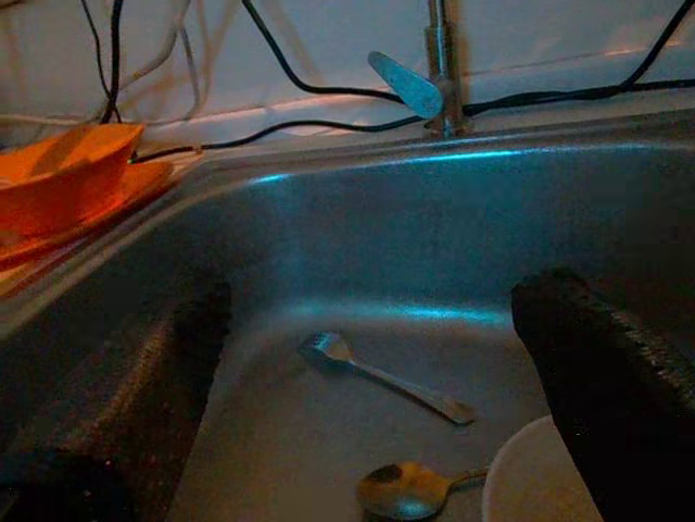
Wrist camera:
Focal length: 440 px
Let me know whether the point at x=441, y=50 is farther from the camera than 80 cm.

no

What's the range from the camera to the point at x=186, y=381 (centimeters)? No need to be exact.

Estimated at 7 cm.

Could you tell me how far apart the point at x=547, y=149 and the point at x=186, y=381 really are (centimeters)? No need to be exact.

Approximately 34 cm.

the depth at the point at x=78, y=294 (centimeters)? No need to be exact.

The depth is 32 cm.

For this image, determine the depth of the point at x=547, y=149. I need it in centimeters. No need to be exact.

Around 34 cm.

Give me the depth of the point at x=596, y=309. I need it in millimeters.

Depth: 76 mm.

